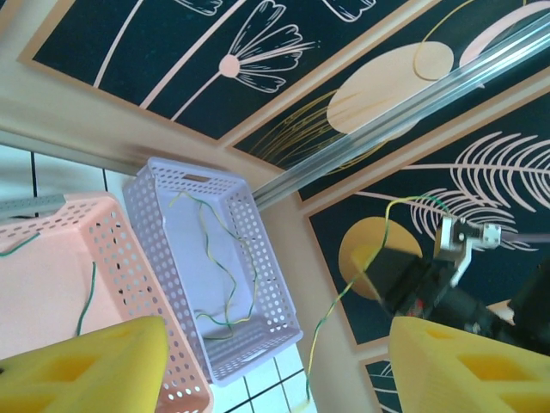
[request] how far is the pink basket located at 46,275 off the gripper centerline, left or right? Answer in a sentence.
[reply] To be in line with the pink basket, the fingertips should slide 10.5 in to the left.
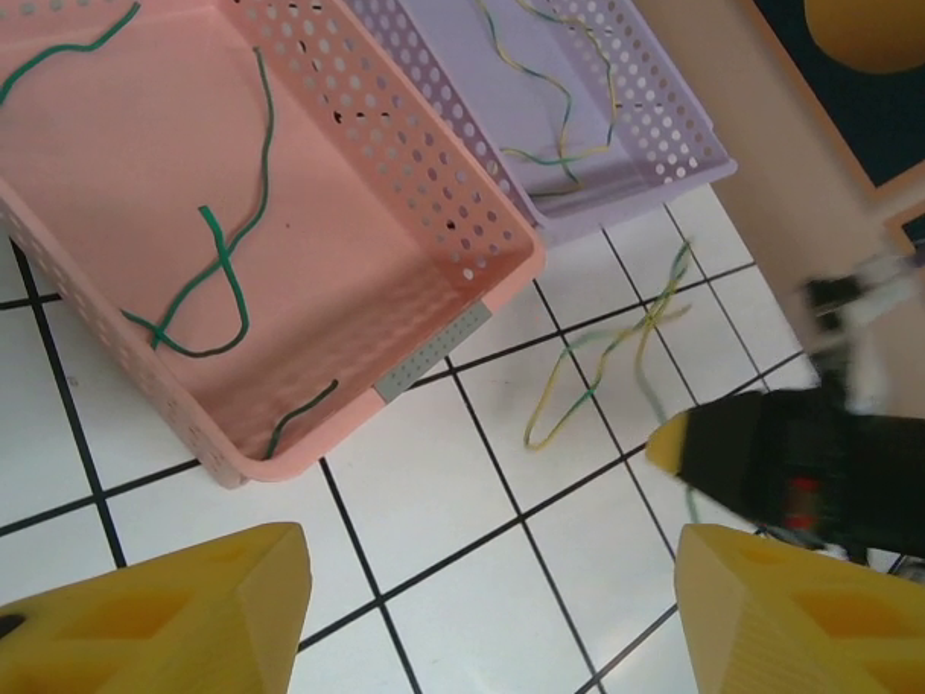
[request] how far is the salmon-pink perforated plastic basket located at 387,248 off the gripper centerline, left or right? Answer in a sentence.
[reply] To be in line with the salmon-pink perforated plastic basket located at 387,248, the fingertips should slide 2.6 in to the left.
